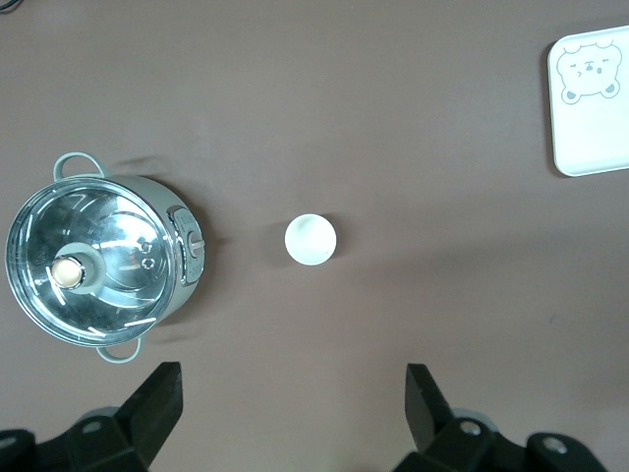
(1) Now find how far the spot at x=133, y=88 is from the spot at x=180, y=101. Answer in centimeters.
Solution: Estimated: 8.1 centimeters.
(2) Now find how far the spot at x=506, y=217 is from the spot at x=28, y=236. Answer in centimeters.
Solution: Estimated: 74.0 centimeters.
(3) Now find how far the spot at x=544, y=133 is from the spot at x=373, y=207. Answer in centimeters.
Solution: Estimated: 30.7 centimeters.
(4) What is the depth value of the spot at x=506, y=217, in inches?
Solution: Close to 25.4 inches.
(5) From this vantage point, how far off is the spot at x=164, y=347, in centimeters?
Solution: 68.7 centimeters from the camera.
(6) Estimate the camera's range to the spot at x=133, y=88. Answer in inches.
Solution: I'd estimate 24.7 inches.
